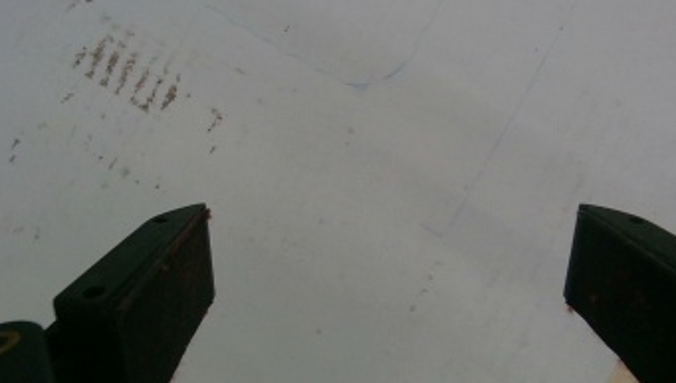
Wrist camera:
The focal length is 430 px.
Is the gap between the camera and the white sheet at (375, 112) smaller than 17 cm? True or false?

False

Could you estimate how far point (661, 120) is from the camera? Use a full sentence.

The camera sees point (661, 120) at a depth of 26.5 cm.

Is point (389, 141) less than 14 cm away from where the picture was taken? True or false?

False

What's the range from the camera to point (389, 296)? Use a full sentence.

From the viewpoint of this photo, point (389, 296) is 27.3 cm away.

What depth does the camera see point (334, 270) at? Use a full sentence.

Point (334, 270) appears at a camera distance of 27.8 cm.

